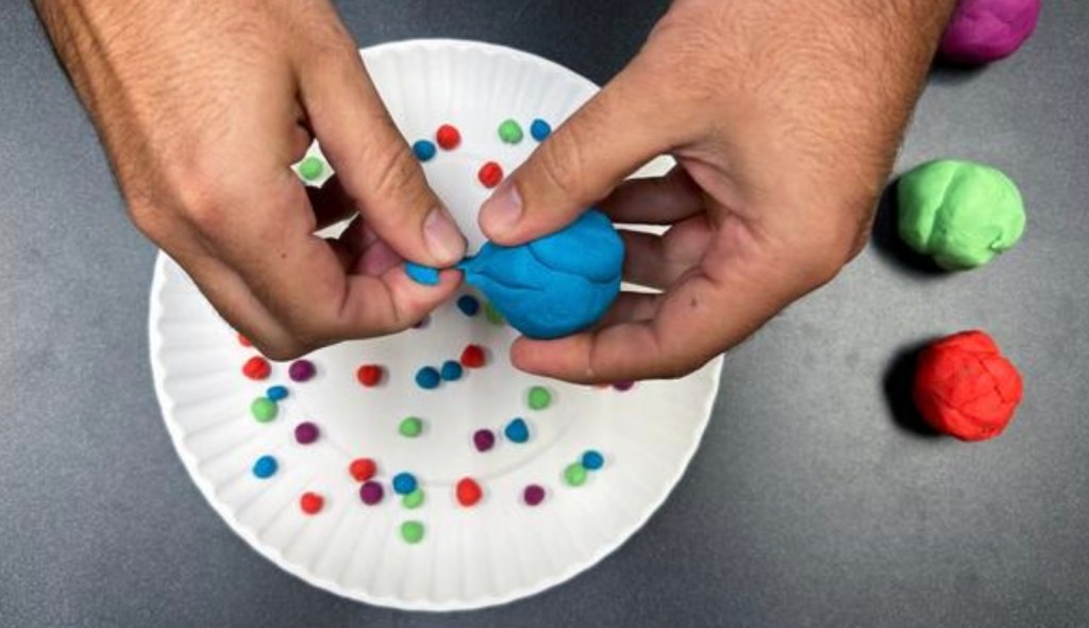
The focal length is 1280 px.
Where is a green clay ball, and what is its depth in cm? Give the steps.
Position in the image: (959, 213)
Edges: (898, 200), (1024, 225)
Span in the image = sqrt((1024 - 898)**2 + (225 - 200)**2) = 128 px
True span ~ 5.0 cm
Depth = focal length * true span / span in the image = 1280 * 5.0 / 128 = 50.0 cm
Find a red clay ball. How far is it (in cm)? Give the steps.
Position in the image: (966, 386)
Edges: (931, 345), (1003, 429)
Span in the image = sqrt((1003 - 931)**2 + (429 - 345)**2) = 111 px
True span ~ 4.3 cm
Depth = focal length * true span / span in the image = 1280 * 4.3 / 111 = 49.6 cm
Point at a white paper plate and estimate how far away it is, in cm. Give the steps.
Position in the image: (450, 411)
Edges: (398, 602), (476, 45)
Span in the image = sqrt((476 - 398)**2 + (602 - 45)**2) = 562 px
True span ~ 21.3 cm
Depth = focal length * true span / span in the image = 1280 * 21.3 / 562 = 48.5 cm
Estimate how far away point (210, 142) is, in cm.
34.1
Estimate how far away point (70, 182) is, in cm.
51.7
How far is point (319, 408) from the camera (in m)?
0.484
